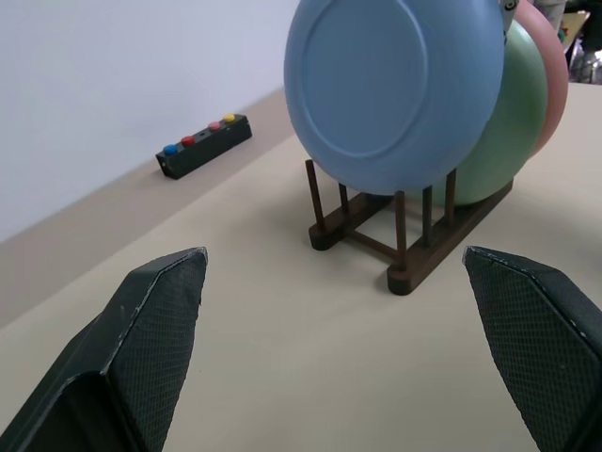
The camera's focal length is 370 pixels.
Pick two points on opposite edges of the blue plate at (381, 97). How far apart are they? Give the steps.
Actual size ≈ 16.1 cm
Opposite edges: (287, 97), (497, 97)
Size in pixels = 497 - 287 = 210 px
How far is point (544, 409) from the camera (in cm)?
6.8
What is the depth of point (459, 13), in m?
0.211
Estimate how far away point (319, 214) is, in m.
0.365
